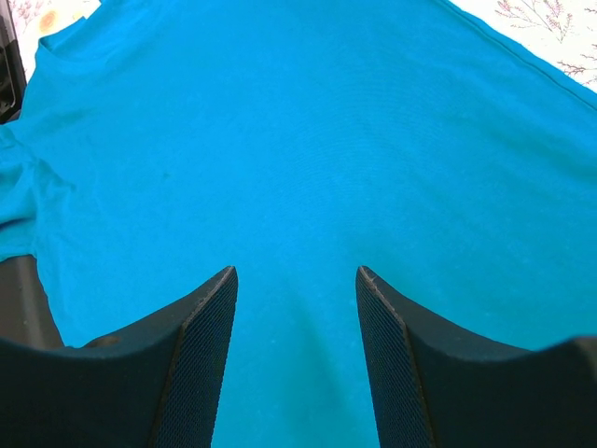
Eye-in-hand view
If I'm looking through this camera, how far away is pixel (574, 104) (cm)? It's about 24 centimetres away.
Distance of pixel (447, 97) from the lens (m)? 0.27 metres, roughly.
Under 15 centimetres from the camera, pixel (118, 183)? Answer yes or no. no
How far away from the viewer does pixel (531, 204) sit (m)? Roughly 0.23 metres.
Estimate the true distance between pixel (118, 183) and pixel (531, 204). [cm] About 35 centimetres.
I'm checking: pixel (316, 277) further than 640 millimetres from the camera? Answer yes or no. no
